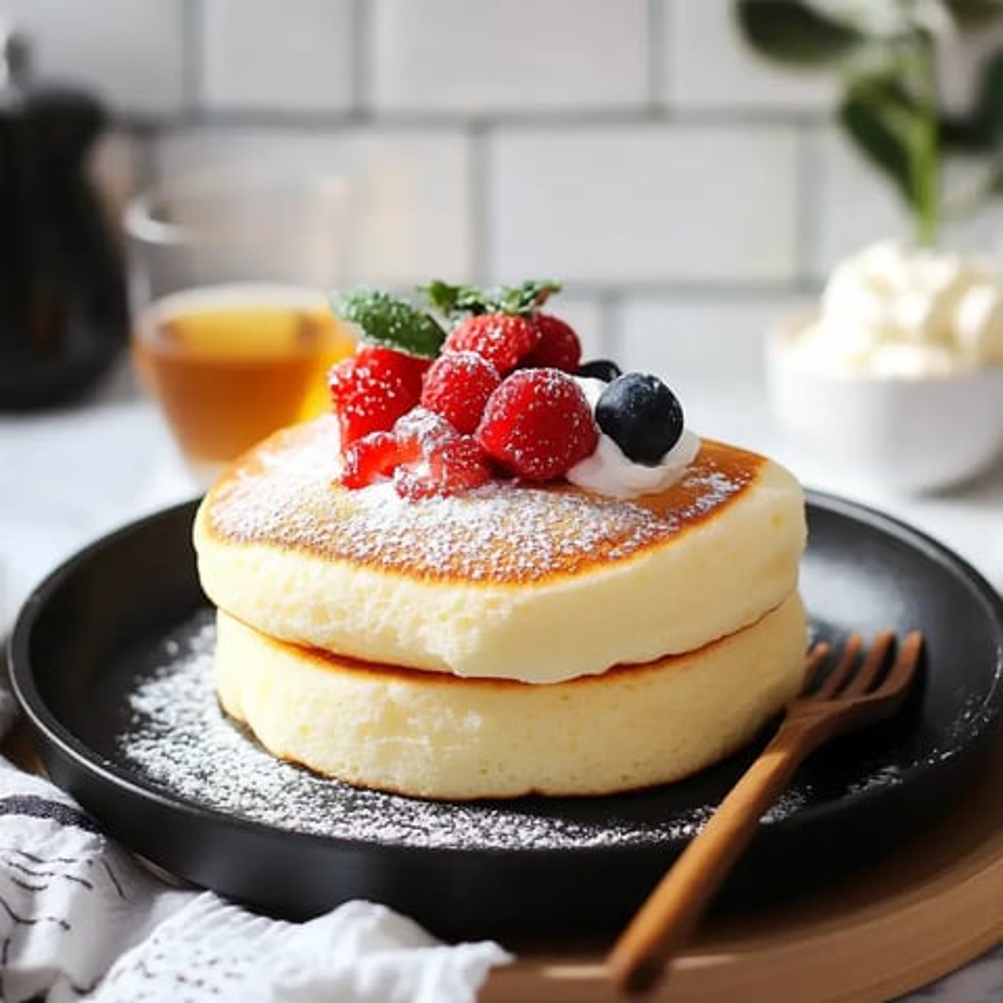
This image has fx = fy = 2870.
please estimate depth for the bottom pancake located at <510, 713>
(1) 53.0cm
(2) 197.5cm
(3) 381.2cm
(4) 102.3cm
(1)
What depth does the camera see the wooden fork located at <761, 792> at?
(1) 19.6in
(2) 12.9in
(1)
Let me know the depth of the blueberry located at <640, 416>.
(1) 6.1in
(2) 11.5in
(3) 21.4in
(3)
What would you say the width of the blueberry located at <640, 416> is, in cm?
1.7cm
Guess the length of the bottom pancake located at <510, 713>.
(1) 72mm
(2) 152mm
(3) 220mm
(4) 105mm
(4)
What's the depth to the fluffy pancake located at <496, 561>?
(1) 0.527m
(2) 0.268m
(1)
